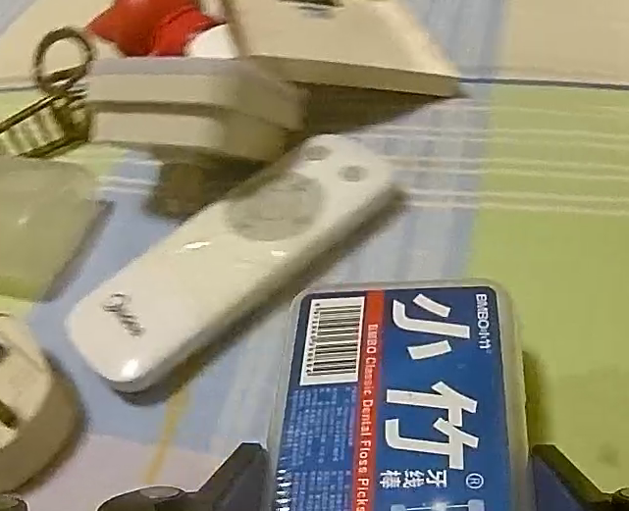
- The spot at pixel (138,366) farther than the floss pick box near (399,439) by in mm? No need to be exact. Spell it out.
- Seventy-one millimetres
- The spot at pixel (259,152) farther than the spot at pixel (606,507) by in mm? No need to be exact. Spell it out.
- One hundred forty-nine millimetres
- The spot at pixel (190,352) farther than the spot at pixel (574,444) by in mm? No need to be exact. Spell it out.
- Thirty-four millimetres
- The spot at pixel (376,51) farther than the spot at pixel (497,460) by in mm? No need to be exact. Spell it out.
- One hundred sixty-seven millimetres
- Say how far the floss pick box near (399,439) is from the spot at pixel (376,51). (Unit: mm) No need to be exact. Spell it out.
- One hundred ninety-eight millimetres
